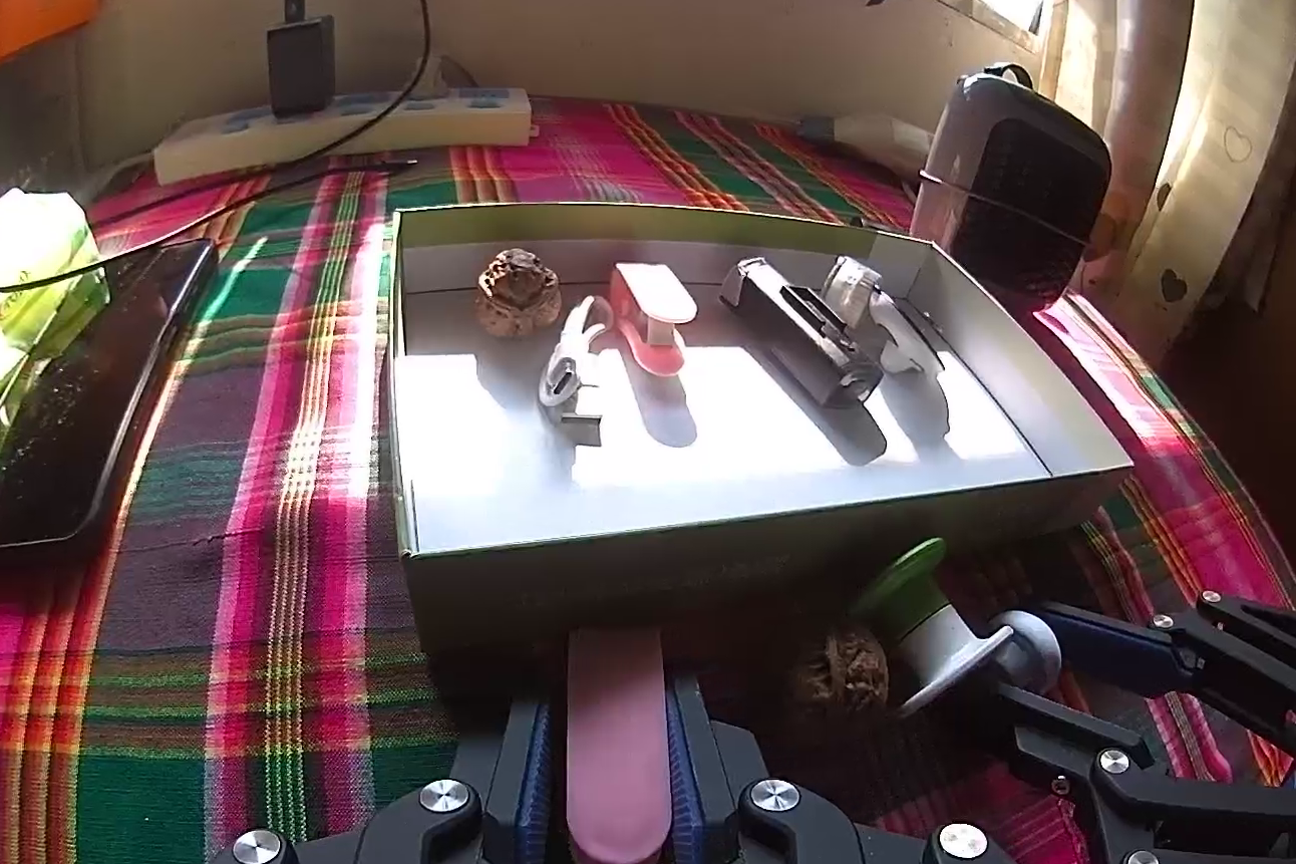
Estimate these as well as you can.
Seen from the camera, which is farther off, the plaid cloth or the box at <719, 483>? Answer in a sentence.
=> The more distant is the box.
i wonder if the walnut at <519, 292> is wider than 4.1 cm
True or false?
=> False.
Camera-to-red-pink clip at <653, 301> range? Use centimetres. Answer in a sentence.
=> The red-pink clip at <653, 301> sits about 18.5 cm away.
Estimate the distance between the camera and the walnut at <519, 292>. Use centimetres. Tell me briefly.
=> 18.0 cm from the camera.
